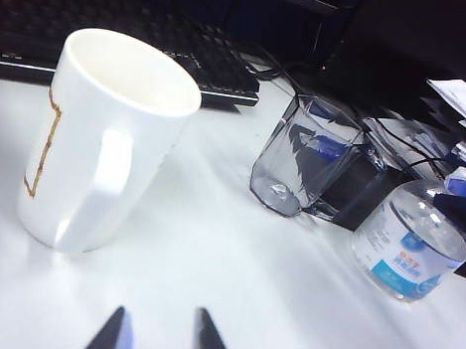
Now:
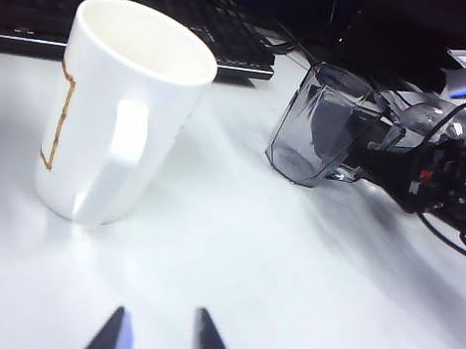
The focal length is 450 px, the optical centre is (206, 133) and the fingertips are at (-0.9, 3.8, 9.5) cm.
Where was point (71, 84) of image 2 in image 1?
[57, 113]
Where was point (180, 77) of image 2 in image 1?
[164, 108]
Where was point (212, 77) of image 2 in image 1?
[196, 107]
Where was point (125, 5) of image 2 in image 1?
[113, 37]
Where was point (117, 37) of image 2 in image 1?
[104, 67]
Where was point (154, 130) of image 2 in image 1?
[138, 161]
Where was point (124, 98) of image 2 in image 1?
[109, 128]
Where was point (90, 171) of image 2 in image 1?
[74, 200]
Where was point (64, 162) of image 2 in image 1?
[47, 190]
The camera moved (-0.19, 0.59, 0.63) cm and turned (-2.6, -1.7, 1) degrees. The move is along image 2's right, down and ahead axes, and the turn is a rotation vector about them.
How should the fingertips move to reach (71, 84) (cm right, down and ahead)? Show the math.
Match in image 1: (57, 113)
Lens distortion: small, but the point shifts too little to triangulate reliably
Depth ~ 23.9 cm
Right of the camera = (x - centre x) * depth / focal length = (71 - 206) * 23.9 / 450 = -7.2 cm
Down from the camera = (y - centre y) * depth / focal length = (84 - 133) * 23.9 / 450 = -2.6 cm
Offset = (right, down, depth) - fingertips = (-7.2, -2.6, 23.9) - (-0.9, 3.8, 9.5) = (-6.3, -6.4, 14.4) cm
Is that point where the fingertips would close? no
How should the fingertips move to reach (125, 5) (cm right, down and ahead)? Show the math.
Match in image 1: (113, 37)
Lens distortion: small
Without the rotation = (113, 37) rotated by (2.6, 1.7, -1) degrees = (124, 18)
Shift in y = 18 - 5 = 13 px
Pixels from centre = 18 - 133 = -115 px
Depth = (focal length * move down - pixels from centre * move ahead) / shift = (450 * 0.59 - (-115) * 0.63) / 13 = (265.5 - (-72.45)) / 13 = 337.95 / 13 = 26.0 cm
Right of the camera = (x - centre x) * depth / focal length = (125 - 206) * 26.0 / 450 = -4.7 cm
Down from the camera = (y - centre y) * depth / focal length = (5 - 133) * 26.0 / 450 = -7.4 cm
Offset = (right, down, depth) - fingertips = (-4.7, -7.4, 26.0) - (-0.9, 3.8, 9.5) = (-3.8, -11.2, 16.5) cm
Is that point where the fingertips would close? no
